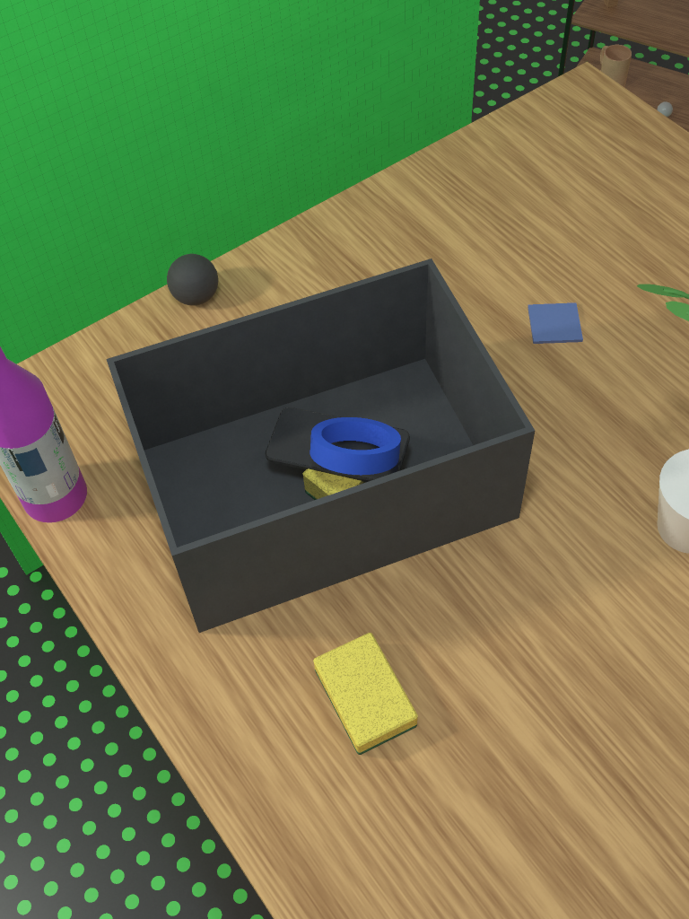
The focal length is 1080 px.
the sponge at pixel 365,693 camera depth:
42.9 inches
sensor-to-ball at pixel 192,279 distance:
54.3 inches
distance camera to the tile at pixel 554,323:
54.4 inches
